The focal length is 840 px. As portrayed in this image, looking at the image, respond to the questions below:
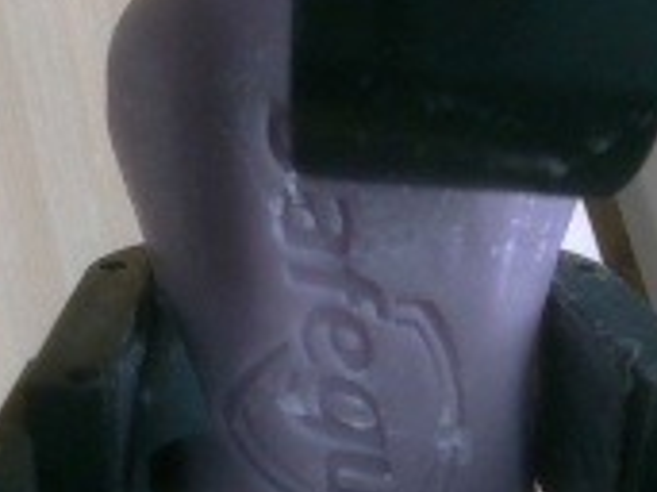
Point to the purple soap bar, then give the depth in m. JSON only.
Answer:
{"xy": [355, 367], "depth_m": 0.071}

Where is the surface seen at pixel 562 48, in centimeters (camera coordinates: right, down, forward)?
(1.2, -1.0, 4.3)

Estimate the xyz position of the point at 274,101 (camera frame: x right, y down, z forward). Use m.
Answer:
(-0.004, -0.012, 0.067)

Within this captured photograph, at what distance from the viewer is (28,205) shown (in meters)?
0.216

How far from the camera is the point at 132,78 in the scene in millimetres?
70

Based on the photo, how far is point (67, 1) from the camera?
245mm

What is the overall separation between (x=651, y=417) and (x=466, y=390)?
0.58 inches

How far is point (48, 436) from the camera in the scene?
6.3 centimetres

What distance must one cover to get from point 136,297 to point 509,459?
3.7cm

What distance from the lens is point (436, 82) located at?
0.044 metres

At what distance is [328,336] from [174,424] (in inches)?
0.61

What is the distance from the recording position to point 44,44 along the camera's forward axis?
234 mm

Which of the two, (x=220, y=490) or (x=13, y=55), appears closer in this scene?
(x=220, y=490)

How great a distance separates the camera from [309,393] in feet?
0.231

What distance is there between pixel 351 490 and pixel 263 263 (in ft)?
0.069

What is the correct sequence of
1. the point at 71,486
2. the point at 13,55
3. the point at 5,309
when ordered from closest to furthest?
the point at 71,486 → the point at 5,309 → the point at 13,55

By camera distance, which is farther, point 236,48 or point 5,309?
point 5,309

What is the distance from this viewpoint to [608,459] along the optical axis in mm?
70
